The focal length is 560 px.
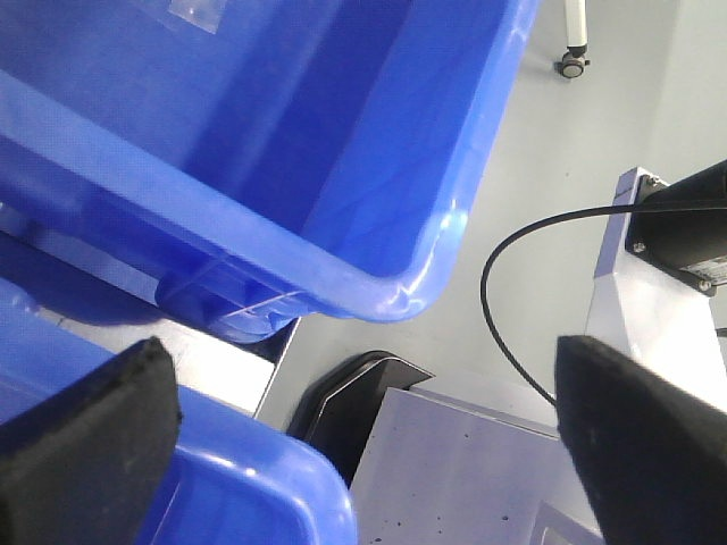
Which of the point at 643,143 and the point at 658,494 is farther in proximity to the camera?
the point at 643,143

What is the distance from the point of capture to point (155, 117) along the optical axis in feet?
1.055

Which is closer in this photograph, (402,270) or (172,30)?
(402,270)

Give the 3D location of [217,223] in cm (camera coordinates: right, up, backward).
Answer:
(-4.2, 0.7, -16.0)

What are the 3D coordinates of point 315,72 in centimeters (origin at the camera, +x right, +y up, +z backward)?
(-3.3, 11.8, -37.7)

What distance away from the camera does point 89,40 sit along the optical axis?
31.5 cm

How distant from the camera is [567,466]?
1.953ft

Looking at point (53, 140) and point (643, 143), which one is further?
point (643, 143)

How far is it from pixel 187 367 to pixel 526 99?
1474mm

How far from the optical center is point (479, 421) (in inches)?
28.73

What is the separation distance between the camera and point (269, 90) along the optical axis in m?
0.359

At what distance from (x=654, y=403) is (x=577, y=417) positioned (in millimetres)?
23

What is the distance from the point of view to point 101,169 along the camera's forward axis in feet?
0.489

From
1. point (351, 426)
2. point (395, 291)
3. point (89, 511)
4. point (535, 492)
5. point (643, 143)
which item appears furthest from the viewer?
point (643, 143)

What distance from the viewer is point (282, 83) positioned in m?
0.364

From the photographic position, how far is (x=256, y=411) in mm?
297

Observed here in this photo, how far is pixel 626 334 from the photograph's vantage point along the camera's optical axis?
1.542ft

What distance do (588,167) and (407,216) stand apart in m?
1.516

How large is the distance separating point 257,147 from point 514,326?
1.126m

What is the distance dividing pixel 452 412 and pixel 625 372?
0.734 metres

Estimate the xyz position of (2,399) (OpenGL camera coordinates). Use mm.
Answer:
(-91, -38, -141)

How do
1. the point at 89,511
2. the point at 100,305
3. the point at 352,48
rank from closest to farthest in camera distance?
1. the point at 89,511
2. the point at 100,305
3. the point at 352,48

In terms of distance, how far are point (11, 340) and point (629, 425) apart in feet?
0.435
